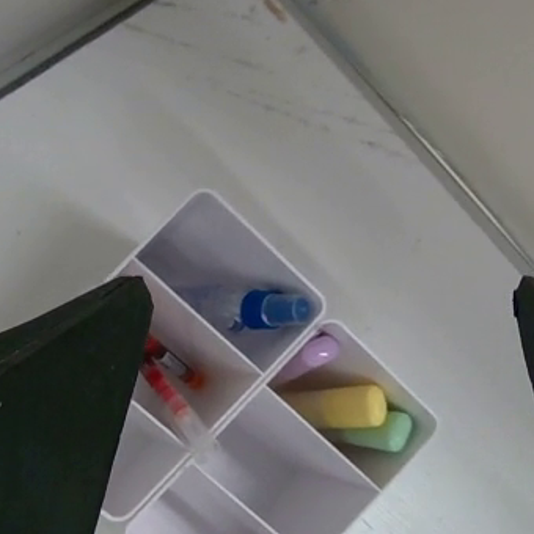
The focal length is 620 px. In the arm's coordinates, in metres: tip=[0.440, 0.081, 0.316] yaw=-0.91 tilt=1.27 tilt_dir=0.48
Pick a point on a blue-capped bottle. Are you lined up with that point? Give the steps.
Blue-capped bottle: at (231, 308)
Spot straight below the gripper: (116, 382)
Offset right in the image ≈ 0.044 m
Offset up in the image ≈ 0.038 m
Image right, in the arm's axes = (cos(yaw), sin(yaw)) = (cos(-0.91), sin(-0.91)) = (0.614, -0.790)
Image up, in the arm's axes = (-sin(yaw), cos(yaw)) = (0.790, 0.614)
Move = offset right * image right + offset up * image up = 0.044 * (0.614, -0.790) + 0.038 * (0.790, 0.614) = (0.057, -0.011) m
New position = tip + move = (0.440, 0.081) + (0.057, -0.011) = (0.497, 0.070) m
Distance to move = sqrt(0.057^2 + (-0.011)^2) = 0.058 m
Lined up (within 0.02 m)? 0.058 >= 0.02, so no
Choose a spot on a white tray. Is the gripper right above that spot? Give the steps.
White tray: at (234, 508)
Spot straight below the gripper: (116, 382)
Offset right in the image ≈ 0.061 m
Offset up in the image ≈ -0.071 m
Image right, in the arm's axes = (cos(yaw), sin(yaw)) = (cos(-0.91), sin(-0.91)) = (0.614, -0.790)
Image up, in the arm's axes = (-sin(yaw), cos(yaw)) = (0.790, 0.614)
Move = offset right * image right + offset up * image up = 0.061 * (0.614, -0.790) + (-0.071) * (0.790, 0.614) = (-0.019, -0.092) m
New position = tip + move = (0.440, 0.081) + (-0.019, -0.092) = (0.421, -0.011) m
Distance to move = sqrt((-0.019)^2 + (-0.092)^2) = 0.094 m
Lined up (within 0.02 m)? 0.094 >= 0.02, so no
